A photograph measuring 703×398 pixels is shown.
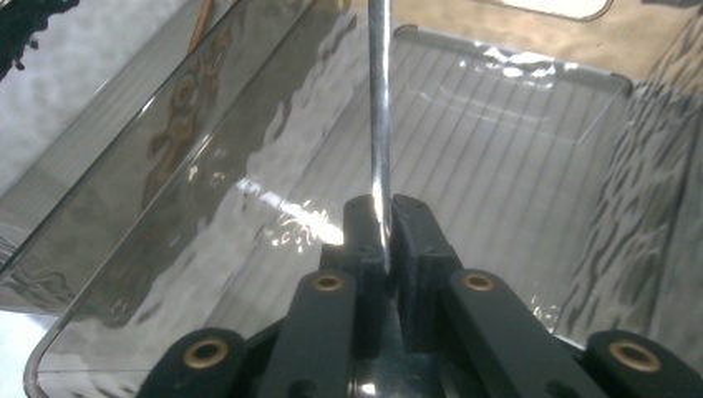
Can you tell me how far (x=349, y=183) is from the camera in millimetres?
204

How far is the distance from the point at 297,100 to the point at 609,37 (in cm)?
16.8

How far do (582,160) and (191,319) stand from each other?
21.5 cm

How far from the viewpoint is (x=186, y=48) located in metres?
0.28

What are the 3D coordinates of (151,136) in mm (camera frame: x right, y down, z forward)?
(-87, -28, 156)

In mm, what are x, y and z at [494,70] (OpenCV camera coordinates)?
(89, -80, 221)

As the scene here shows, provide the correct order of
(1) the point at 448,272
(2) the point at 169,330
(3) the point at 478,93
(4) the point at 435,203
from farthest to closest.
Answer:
(3) the point at 478,93 > (4) the point at 435,203 > (2) the point at 169,330 > (1) the point at 448,272

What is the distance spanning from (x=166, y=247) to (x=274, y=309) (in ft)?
0.21

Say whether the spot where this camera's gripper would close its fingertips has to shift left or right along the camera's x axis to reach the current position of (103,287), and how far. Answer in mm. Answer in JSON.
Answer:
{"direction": "left", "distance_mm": 92}

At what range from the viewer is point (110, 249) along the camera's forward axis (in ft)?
0.53

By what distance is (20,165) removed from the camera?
247 millimetres

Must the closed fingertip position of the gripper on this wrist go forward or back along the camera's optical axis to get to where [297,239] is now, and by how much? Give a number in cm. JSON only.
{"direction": "forward", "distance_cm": 8.2}

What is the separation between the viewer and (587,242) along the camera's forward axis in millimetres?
170

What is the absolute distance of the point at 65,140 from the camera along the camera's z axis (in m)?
0.26

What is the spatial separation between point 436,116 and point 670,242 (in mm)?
135

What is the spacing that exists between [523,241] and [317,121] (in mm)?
126

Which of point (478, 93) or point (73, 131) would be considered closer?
point (478, 93)

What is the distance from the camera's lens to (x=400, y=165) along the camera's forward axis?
0.20 metres

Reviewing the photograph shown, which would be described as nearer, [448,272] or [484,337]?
[484,337]

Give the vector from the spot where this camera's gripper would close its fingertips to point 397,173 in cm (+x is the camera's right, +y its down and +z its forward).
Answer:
(1.7, -2.3, 8.9)

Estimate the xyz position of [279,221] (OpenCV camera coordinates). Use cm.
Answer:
(-3.9, 1.2, 20.0)

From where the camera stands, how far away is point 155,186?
16.8 centimetres

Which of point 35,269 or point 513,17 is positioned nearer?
point 35,269

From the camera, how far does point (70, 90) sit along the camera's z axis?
256mm

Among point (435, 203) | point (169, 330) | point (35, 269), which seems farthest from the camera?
point (435, 203)

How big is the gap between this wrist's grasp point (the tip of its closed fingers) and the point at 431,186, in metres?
0.09

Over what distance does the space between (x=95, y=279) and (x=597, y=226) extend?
0.21 meters
